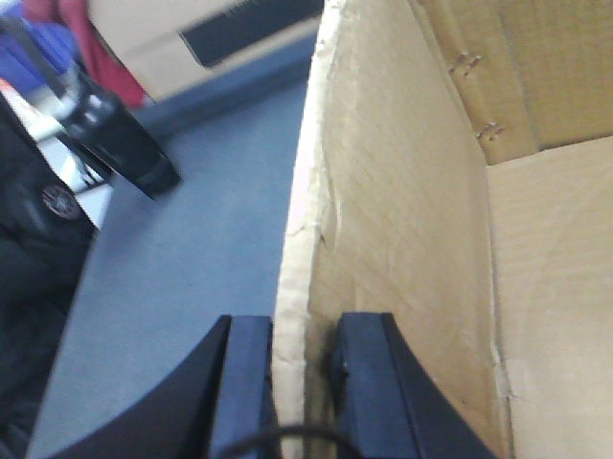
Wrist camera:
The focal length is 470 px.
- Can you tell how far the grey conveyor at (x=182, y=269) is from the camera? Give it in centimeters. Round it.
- approx. 63 cm
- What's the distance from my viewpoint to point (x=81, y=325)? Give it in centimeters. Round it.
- approx. 66 cm
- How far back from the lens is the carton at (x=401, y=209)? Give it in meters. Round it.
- approx. 0.18 m
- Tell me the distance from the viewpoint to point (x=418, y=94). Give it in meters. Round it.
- approx. 0.22 m
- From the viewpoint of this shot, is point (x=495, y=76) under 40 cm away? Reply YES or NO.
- YES
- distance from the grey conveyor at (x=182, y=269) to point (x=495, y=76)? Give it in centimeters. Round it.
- approx. 47 cm
